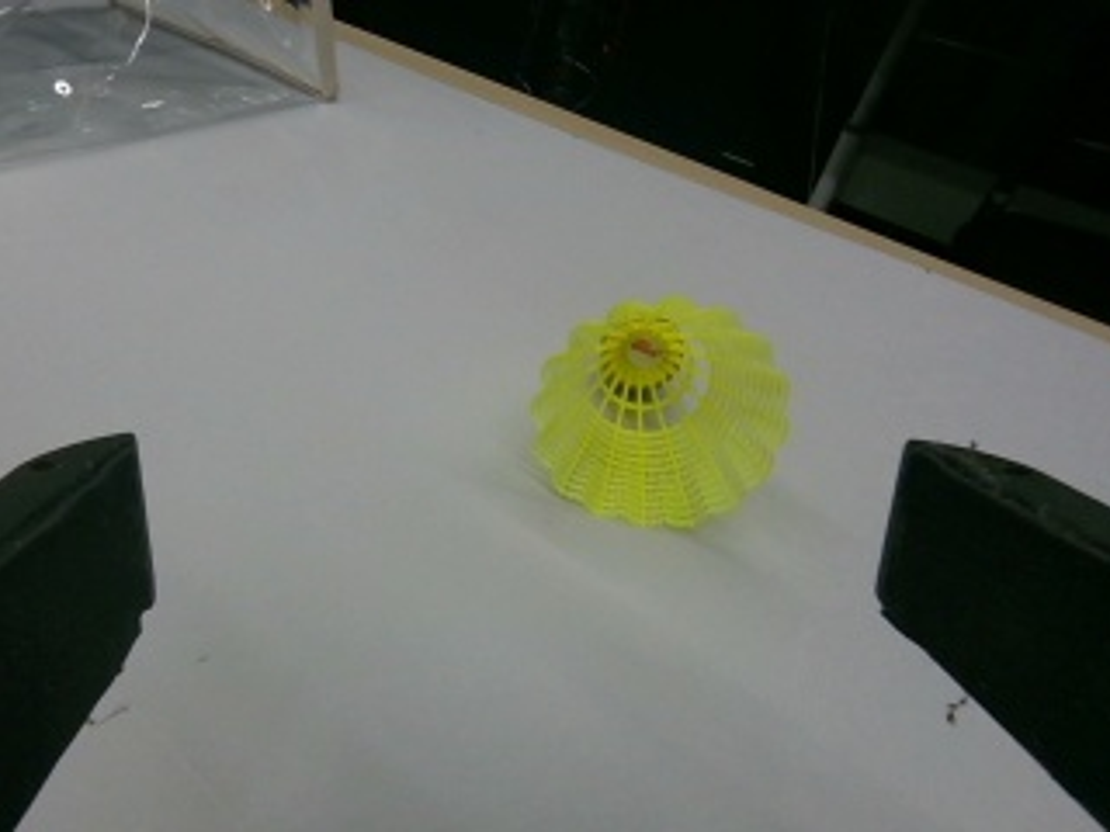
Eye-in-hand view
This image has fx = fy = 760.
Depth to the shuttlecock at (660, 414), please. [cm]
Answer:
It's roughly 23.4 centimeters from the lens.
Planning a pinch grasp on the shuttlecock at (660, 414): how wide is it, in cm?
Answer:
I'd say 6.4 centimeters.
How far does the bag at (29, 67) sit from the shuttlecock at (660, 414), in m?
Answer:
Straight line: 0.376 meters.
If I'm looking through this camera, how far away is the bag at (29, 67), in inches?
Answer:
Maybe 15.5 inches.
